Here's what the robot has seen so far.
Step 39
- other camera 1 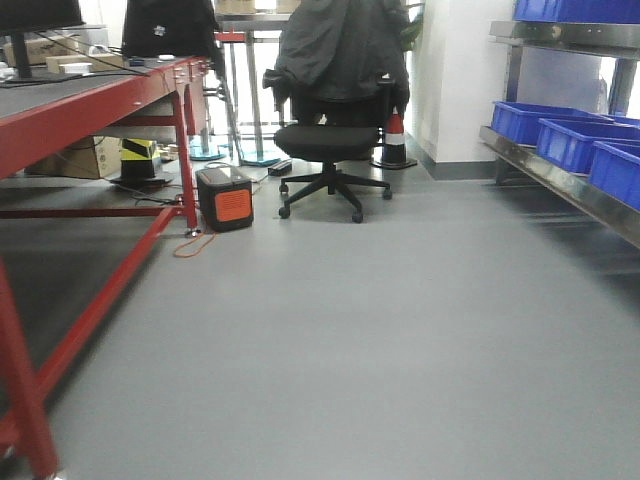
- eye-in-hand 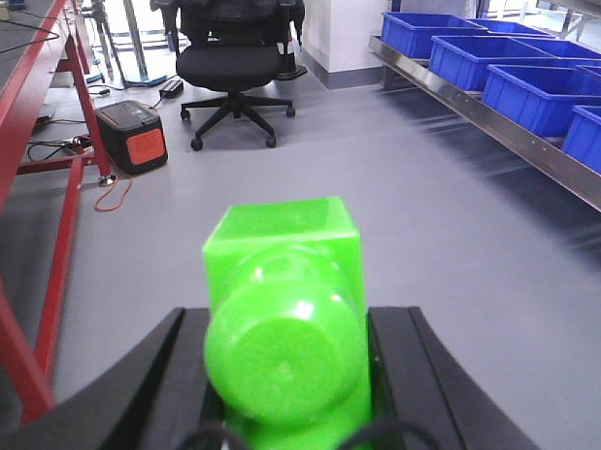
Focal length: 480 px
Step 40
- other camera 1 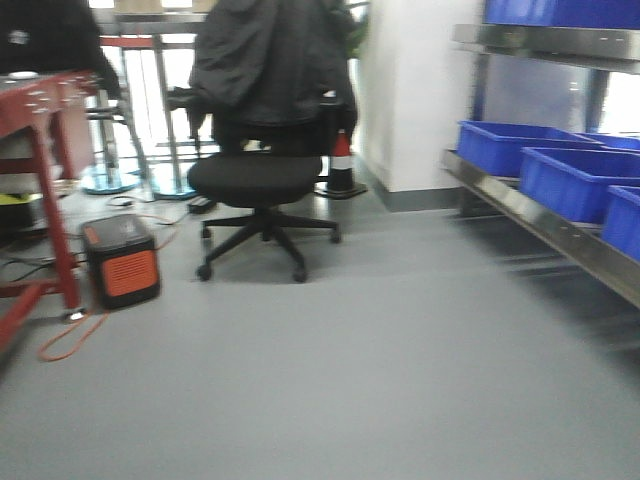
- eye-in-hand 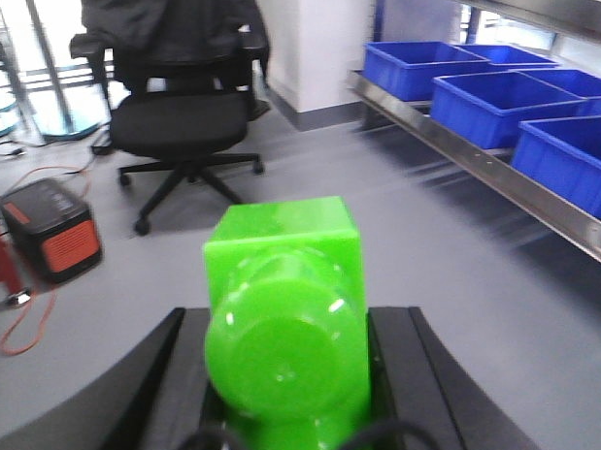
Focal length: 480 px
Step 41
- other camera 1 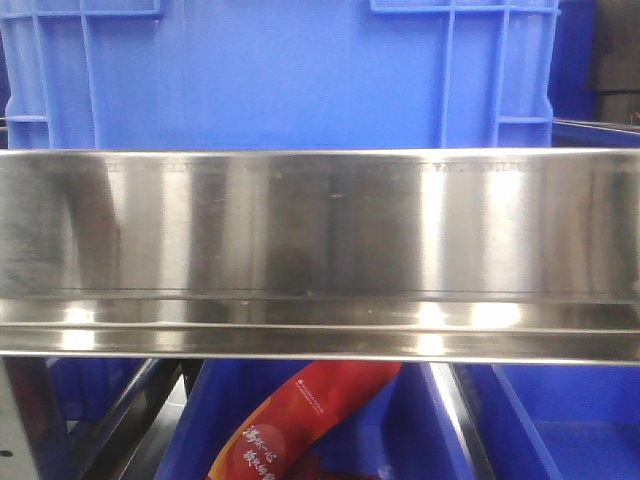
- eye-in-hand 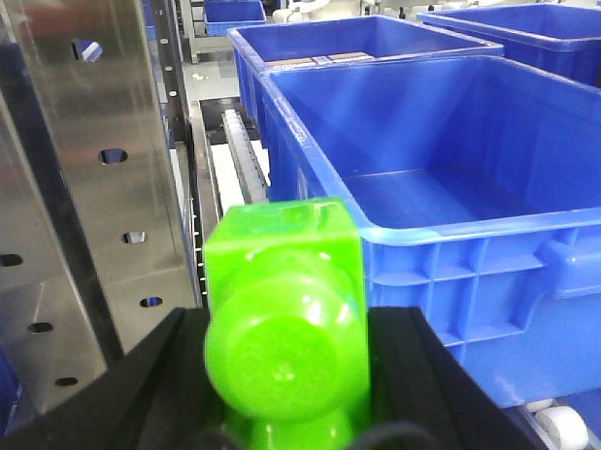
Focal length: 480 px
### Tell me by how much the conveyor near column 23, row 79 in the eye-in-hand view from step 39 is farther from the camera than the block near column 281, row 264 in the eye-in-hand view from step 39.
Approximately 1.01 m

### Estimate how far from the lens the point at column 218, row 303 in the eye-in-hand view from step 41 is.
Approximately 0.09 m

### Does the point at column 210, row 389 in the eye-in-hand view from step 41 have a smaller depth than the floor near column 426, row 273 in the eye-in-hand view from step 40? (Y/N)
Y

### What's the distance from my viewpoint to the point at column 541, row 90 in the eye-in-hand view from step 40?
Approximately 1.89 m

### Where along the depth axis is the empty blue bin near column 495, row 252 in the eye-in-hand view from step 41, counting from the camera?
Approximately 0.27 m

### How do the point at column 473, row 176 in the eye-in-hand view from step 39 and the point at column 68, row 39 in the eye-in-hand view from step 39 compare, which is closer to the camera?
The point at column 68, row 39 in the eye-in-hand view from step 39

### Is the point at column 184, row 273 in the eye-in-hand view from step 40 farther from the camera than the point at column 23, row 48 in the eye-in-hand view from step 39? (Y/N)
Y

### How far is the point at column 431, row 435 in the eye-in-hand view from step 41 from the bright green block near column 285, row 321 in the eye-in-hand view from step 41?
Approximately 0.03 m

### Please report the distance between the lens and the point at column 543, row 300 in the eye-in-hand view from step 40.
Approximately 1.60 m

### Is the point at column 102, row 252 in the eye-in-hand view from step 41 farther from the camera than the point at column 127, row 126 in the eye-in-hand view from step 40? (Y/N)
N

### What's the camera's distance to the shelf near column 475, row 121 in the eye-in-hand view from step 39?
Approximately 2.00 m

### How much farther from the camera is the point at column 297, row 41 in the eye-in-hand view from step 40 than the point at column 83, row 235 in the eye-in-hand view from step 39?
0.37 m

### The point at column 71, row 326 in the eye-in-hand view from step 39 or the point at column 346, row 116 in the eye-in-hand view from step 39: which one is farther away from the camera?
The point at column 346, row 116 in the eye-in-hand view from step 39

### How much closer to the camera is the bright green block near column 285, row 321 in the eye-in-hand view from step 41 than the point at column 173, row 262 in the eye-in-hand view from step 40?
1.63 m

